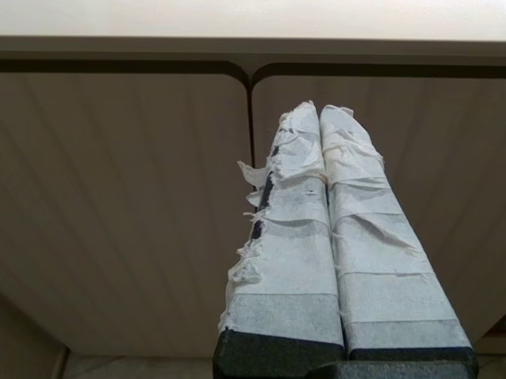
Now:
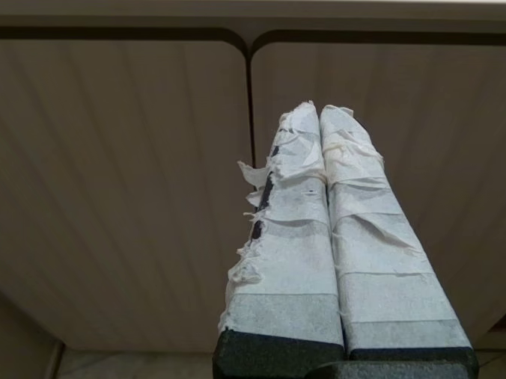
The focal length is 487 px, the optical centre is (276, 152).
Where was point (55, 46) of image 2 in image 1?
[66, 76]
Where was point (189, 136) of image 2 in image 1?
[192, 157]
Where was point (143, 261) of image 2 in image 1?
[147, 271]
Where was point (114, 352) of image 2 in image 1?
[116, 356]
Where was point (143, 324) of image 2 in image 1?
[145, 330]
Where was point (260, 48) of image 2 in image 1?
[260, 80]
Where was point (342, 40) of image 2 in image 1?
[337, 72]
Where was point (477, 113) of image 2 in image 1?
[466, 136]
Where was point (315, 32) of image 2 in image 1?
[312, 64]
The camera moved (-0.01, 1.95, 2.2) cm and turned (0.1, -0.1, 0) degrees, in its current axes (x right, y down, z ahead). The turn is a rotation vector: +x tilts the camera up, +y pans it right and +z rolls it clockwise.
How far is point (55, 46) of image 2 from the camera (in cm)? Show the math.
Match in image 1: (66, 76)
Lens distortion: small
Without the rotation = (66, 76) rotated by (-0.1, 0.1, 0) degrees = (67, 77)
Disparity in y = 77 − 46 = 31 px
Pixels from centre = 77 − 152 = -75 px
Depth = (focal length × move down − pixels from centre × move ahead) / disparity = (487 × 1.95 − (-75) × 2.2) / 31 = (949.65 − (-165)) / 31 = 1114.65 / 31 = 36.0 cm
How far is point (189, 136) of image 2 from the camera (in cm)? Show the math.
Match in image 1: (192, 157)
Lens distortion: small
Without the rotation = (192, 157) rotated by (-0.1, 0.1, 0) degrees = (193, 158)
Disparity in y = 158 − 136 = 22 px
Pixels from centre = 158 − 152 = 6 px
Depth = (focal length × move down − pixels from centre × move ahead) / disparity = (487 × 1.95 − 6 × 2.2) / 22 = (949.65 − 13.2) / 22 = 936.45 / 22 = 42.6 cm
